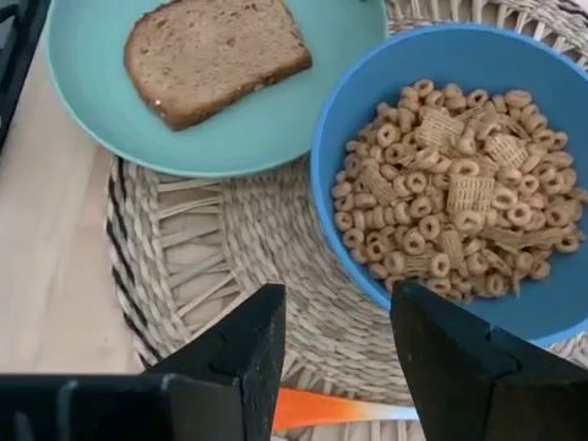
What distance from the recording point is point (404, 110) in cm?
19.6

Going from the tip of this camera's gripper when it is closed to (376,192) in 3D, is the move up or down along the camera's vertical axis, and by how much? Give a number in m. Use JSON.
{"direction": "up", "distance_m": 0.033}

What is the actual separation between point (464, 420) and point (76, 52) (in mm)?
282

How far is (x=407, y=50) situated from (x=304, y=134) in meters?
0.08

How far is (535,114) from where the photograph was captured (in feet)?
0.64

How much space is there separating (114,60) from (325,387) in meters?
0.24

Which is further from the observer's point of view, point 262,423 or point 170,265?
point 170,265

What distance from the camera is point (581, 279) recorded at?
0.17 m

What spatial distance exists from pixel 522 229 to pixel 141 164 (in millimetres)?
198

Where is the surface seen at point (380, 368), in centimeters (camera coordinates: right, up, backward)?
(4.7, -8.0, -21.2)

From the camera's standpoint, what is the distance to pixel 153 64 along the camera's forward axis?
0.25 m

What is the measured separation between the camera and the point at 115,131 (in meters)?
0.24

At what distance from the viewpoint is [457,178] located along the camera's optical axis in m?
0.18

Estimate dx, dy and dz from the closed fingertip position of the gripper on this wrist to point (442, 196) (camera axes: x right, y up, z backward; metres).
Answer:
(0.056, 0.031, -0.077)

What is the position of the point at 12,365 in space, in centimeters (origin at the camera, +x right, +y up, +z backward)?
(-14.7, -7.6, -21.0)

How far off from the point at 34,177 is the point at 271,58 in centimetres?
15.9

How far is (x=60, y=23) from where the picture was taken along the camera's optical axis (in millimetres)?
246

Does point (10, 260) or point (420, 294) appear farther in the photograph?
point (10, 260)

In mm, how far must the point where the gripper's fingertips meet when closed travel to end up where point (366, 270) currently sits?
90

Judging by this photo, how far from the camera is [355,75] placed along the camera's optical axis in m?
0.19

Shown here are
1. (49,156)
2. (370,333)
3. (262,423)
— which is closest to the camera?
(262,423)

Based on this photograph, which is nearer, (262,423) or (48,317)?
(262,423)

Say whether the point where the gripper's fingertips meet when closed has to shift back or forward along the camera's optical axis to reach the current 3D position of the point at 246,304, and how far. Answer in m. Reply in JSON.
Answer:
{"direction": "back", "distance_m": 0.021}

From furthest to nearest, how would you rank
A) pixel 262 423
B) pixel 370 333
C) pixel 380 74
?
pixel 370 333, pixel 380 74, pixel 262 423

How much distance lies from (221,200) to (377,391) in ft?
0.45

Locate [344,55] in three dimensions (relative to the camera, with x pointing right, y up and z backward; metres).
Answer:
(0.033, 0.107, -0.259)

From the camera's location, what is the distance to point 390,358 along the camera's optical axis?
0.702 ft
